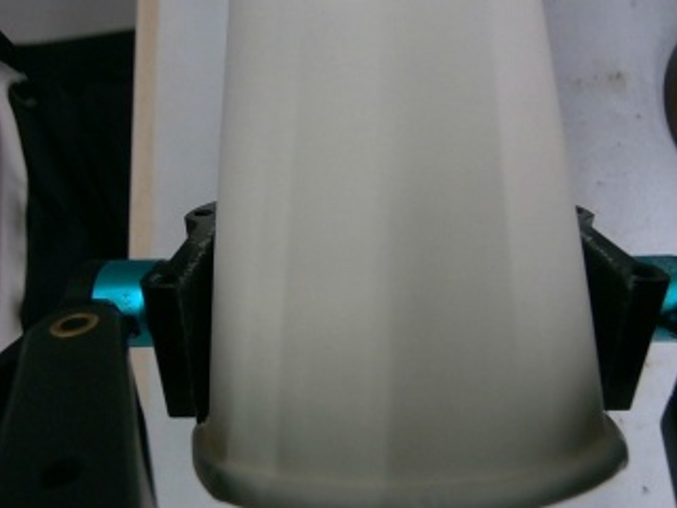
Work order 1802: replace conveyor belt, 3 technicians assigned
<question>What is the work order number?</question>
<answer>The work order number is 1802.</answer>
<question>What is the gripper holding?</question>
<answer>It is holding a pale, tapered object with a rounded rim, which looks like a cup.</answer>
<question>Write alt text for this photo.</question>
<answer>A pale, cup-like object is held between two black gripper fingers above a light surface.</answer>
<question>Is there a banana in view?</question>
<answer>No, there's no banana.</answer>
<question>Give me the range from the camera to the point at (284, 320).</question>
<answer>6.7 cm</answer>
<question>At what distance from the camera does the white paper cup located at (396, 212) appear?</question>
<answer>6.7 cm</answer>
